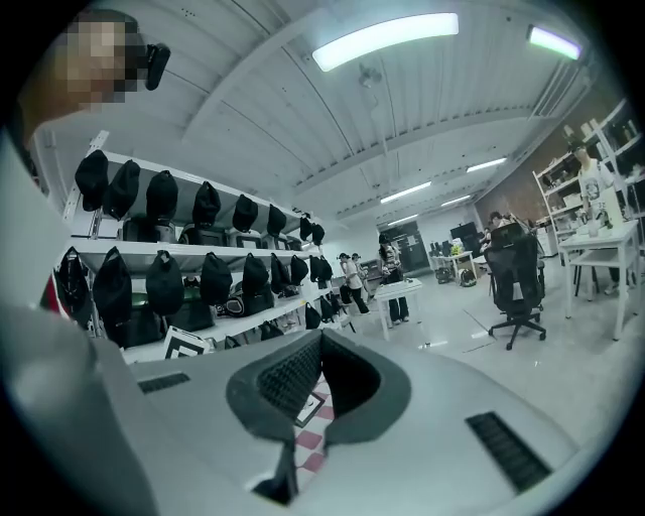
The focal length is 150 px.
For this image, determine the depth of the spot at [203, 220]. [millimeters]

Its depth is about 640 millimeters.

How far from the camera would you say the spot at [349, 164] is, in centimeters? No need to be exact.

It's 217 centimeters away.

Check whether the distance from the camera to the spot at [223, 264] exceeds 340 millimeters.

Yes.

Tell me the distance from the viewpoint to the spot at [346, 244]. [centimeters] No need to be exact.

Somewhere near 474 centimeters.

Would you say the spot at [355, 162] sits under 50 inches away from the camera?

No.

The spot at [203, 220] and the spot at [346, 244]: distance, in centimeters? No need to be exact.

Roughly 433 centimeters in a straight line.

